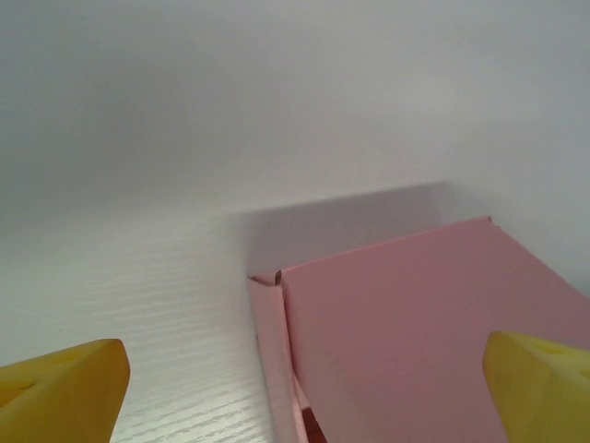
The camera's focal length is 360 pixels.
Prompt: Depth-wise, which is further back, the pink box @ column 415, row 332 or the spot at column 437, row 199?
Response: spot at column 437, row 199

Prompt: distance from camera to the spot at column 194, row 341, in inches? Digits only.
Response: 7.2

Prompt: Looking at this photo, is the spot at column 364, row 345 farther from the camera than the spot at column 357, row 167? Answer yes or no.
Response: no

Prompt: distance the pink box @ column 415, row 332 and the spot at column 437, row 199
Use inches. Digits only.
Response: 5.4

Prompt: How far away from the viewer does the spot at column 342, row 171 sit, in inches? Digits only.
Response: 8.9

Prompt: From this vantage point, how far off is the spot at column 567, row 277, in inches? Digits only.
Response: 12.7

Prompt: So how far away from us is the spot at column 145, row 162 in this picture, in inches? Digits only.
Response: 7.0

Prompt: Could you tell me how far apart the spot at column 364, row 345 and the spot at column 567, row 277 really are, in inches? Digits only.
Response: 11.1

